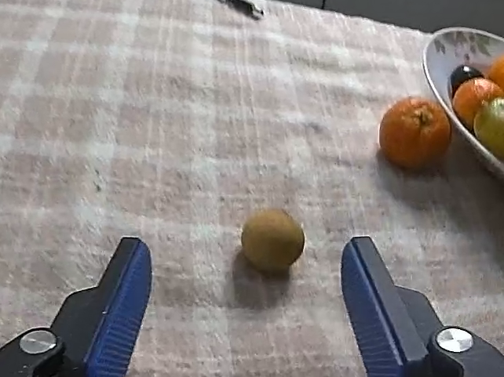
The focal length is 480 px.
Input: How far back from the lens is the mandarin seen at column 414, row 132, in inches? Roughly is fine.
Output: Approximately 9 in.
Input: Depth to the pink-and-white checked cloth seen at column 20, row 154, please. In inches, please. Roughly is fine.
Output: Approximately 8 in.
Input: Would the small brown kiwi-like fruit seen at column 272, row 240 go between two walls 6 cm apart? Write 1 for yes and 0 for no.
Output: 1
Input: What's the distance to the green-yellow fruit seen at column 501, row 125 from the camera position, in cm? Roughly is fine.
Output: Approximately 23 cm.
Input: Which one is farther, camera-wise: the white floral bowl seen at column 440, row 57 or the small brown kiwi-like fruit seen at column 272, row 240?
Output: The white floral bowl.
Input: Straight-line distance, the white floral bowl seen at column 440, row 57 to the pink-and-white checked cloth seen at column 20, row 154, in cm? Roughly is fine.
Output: Approximately 26 cm.
